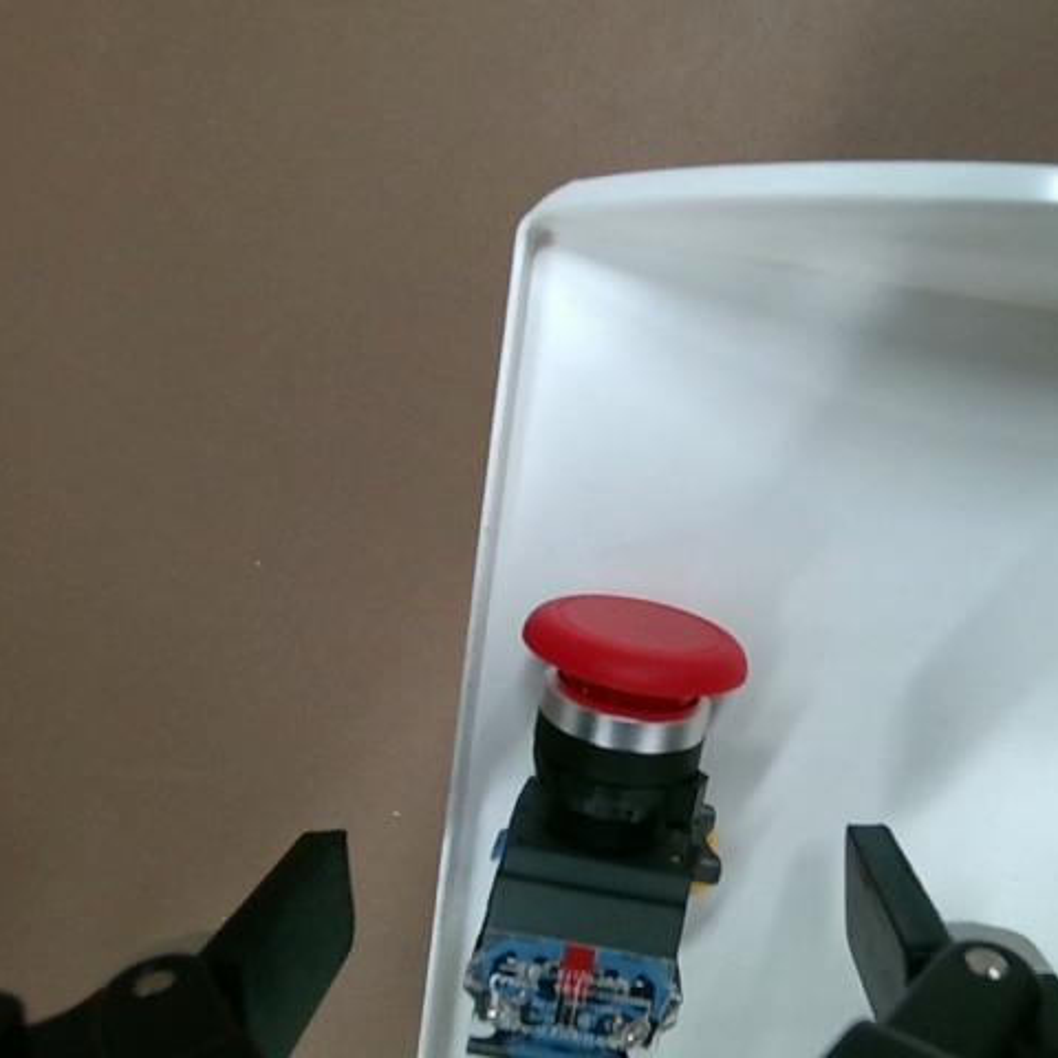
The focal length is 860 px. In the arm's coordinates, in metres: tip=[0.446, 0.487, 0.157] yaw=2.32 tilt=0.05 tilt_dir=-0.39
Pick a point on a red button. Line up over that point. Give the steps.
Red button: at (620, 649)
Where the gripper would land: (596, 843)
Gap right in the image: about 0.007 m
Gap up in the image: about 0.044 m
Image right, in the arm's axes = (cos(yaw), sin(yaw)) = (cos(2.32), sin(2.32)) = (-0.681, 0.732)
Image up, in the arm's axes = (-sin(yaw), cos(yaw)) = (-0.732, -0.681)
Move = gap right * image right + gap up * image up = 0.007 * (-0.681, 0.732) + 0.044 * (-0.732, -0.681) = (-0.037, -0.025) m
Goal = tip + move = (0.446, 0.487) + (-0.037, -0.025) = (0.409, 0.462) m
Distance to move = sqrt((-0.037)^2 + (-0.025)^2) = 0.045 m
Lined up already (within 0.02 m)? 0.045 >= 0.02, so no
